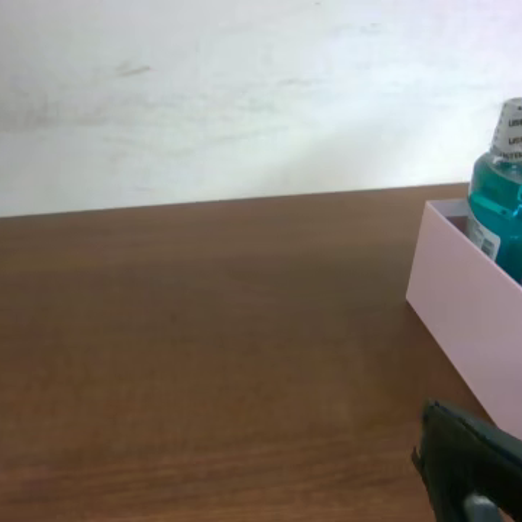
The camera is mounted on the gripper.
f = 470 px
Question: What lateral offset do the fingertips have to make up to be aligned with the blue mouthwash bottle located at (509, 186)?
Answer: right: 19.7cm

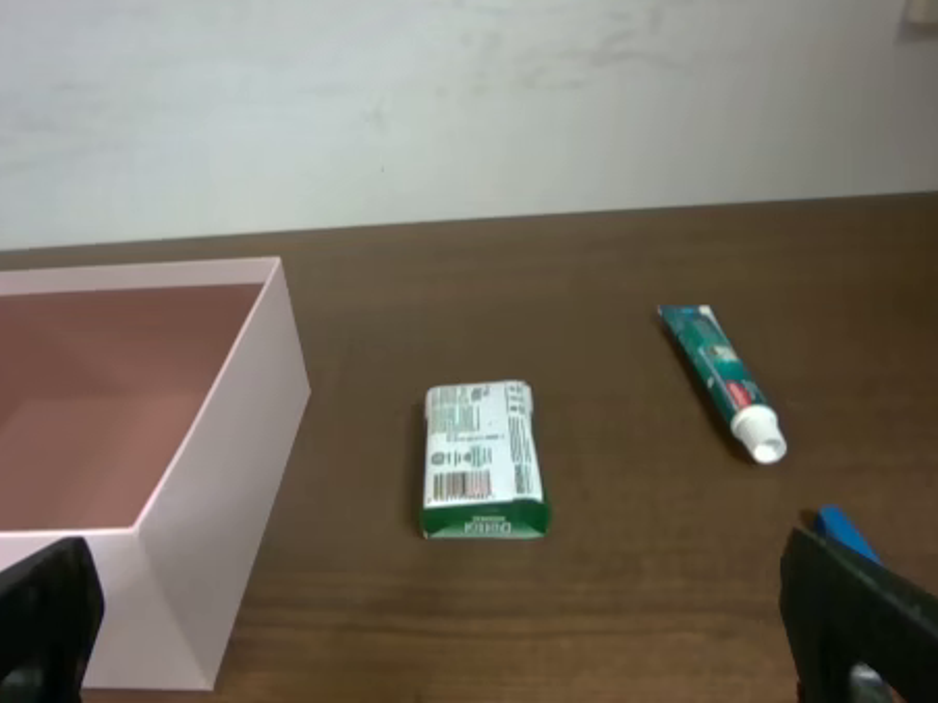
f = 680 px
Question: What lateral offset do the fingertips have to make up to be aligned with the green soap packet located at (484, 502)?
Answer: right: 2.6cm

